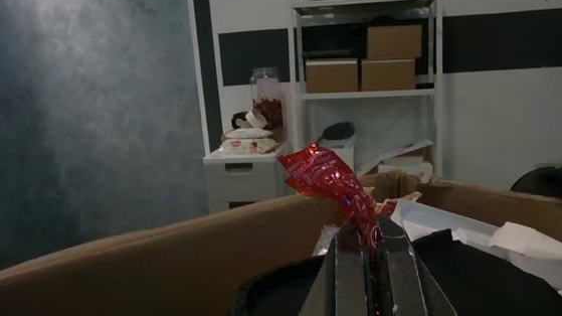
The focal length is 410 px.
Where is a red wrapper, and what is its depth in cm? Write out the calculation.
Pixel: (331, 179)
Opposite edges: (291, 153), (376, 219)
Size in the image = √((376 − 291)² + (219 − 153)²) = 108 px
Physical size ≈ 2.5 cm
Distance from the camera = focal length × physical size ÷ size in the image = 410 × 2.5 ÷ 108 = 9.5 cm
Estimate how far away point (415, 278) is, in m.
0.079
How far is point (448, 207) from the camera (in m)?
0.441
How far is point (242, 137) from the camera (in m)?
1.483
